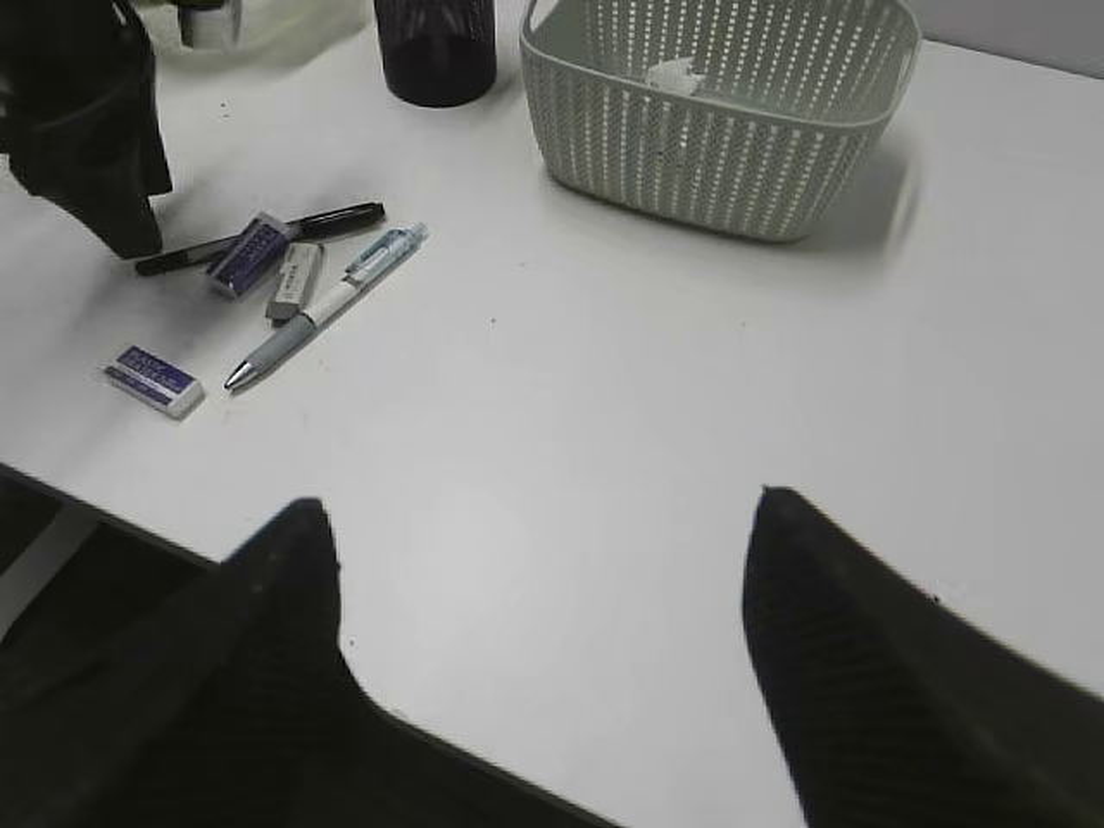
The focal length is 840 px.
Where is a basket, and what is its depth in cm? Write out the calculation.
Pixel: (749, 156)
Edges: (533, 120), (887, 120)
Size in the image = 887 - 533 = 354 px
True size ≈ 18.7 cm
Depth = focal length * true size / size in the image = 840 * 18.7 / 354 = 44.4 cm
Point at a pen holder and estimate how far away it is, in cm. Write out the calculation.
Pixel: (435, 42)
Edges: (382, 53), (494, 53)
Size in the image = 494 - 382 = 112 px
True size ≈ 7.3 cm
Depth = focal length * true size / size in the image = 840 * 7.3 / 112 = 54.8 cm
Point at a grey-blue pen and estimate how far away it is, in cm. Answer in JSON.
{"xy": [397, 245], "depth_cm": 47.2}
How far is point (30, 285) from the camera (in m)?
0.459
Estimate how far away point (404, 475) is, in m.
0.388
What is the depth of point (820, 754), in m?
0.097
